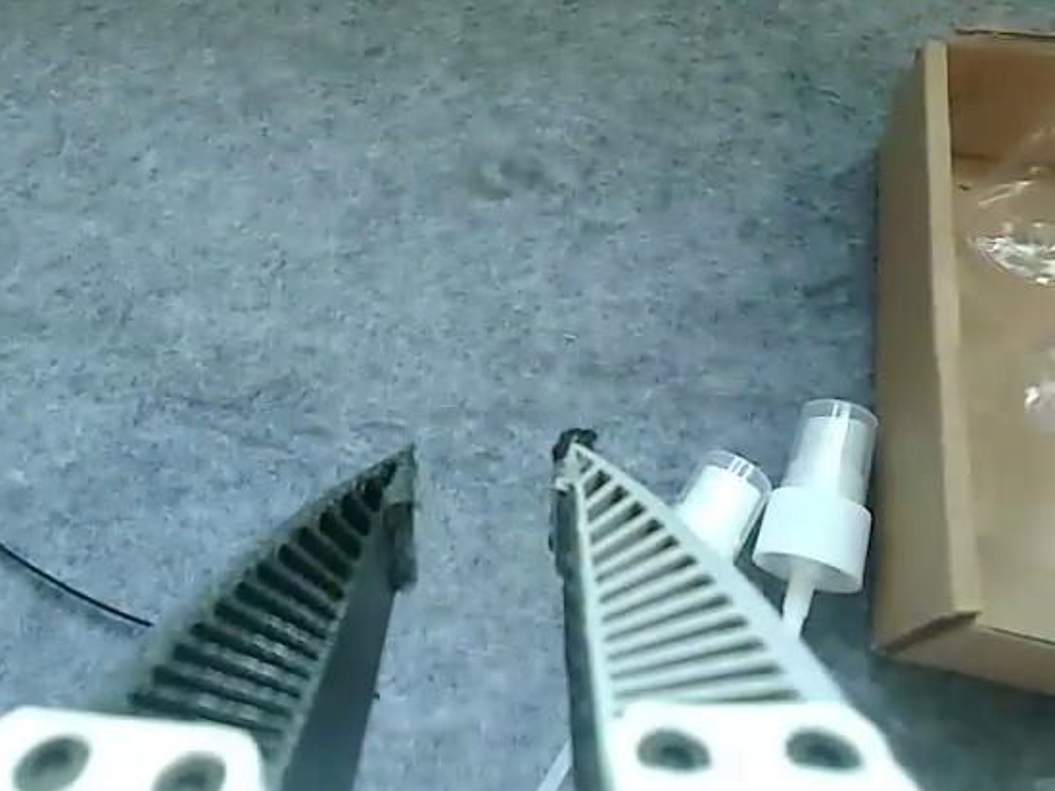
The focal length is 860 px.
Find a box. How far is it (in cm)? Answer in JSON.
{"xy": [923, 371], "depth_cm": 18.9}
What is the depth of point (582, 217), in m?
0.257
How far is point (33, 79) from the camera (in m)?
0.304
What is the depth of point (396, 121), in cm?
28.1
